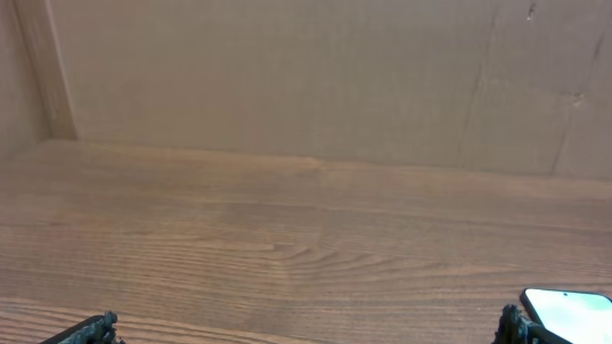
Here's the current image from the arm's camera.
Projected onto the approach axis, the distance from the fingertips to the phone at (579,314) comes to 17.1 cm.
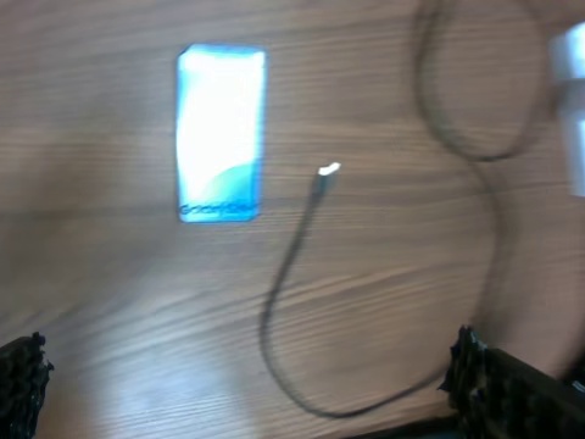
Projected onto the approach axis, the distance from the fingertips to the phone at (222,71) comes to 31.0 cm.
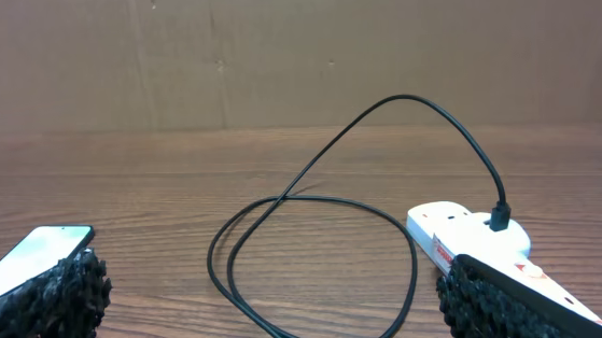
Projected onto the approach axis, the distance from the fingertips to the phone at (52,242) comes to 22.6 cm.
